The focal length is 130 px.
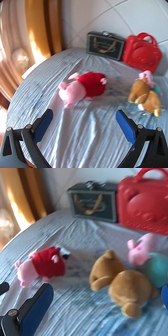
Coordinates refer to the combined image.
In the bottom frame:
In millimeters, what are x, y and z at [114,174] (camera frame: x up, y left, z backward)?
(388, -139, -555)

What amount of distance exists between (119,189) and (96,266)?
1.057 feet

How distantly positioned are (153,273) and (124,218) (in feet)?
0.96

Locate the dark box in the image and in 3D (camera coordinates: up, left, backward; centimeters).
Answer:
(94, 205), at (22.8, -4.5, -61.5)

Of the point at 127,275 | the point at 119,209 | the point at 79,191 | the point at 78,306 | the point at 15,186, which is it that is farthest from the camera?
the point at 15,186

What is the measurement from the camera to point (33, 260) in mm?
433

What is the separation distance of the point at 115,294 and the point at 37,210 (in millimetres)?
853

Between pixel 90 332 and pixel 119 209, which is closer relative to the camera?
pixel 90 332

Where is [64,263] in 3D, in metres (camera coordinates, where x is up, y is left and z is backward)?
(-0.040, 0.069, -0.449)

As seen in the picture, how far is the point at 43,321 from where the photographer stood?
0.35 metres

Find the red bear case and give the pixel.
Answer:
(150, 209)

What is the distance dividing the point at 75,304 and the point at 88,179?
0.63 metres

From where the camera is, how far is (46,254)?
1.428ft

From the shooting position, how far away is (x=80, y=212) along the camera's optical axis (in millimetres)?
696

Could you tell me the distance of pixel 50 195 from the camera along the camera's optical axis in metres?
0.88

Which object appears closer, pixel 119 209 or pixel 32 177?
pixel 119 209

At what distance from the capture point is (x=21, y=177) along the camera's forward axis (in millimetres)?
722

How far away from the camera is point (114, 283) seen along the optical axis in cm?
30.2

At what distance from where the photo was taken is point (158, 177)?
42.5 cm

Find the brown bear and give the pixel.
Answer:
(121,283)
